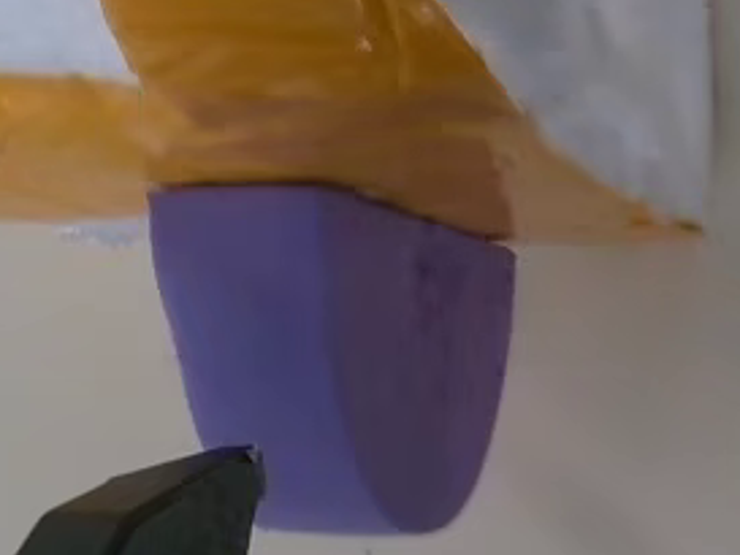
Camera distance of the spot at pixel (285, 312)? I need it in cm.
about 12.3 cm
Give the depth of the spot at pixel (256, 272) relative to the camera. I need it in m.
about 0.122 m
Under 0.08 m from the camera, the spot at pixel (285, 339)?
no
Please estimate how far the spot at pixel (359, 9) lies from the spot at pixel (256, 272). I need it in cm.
about 4.1 cm
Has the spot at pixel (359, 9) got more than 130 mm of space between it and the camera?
no
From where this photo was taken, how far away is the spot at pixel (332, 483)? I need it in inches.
about 5.1 in
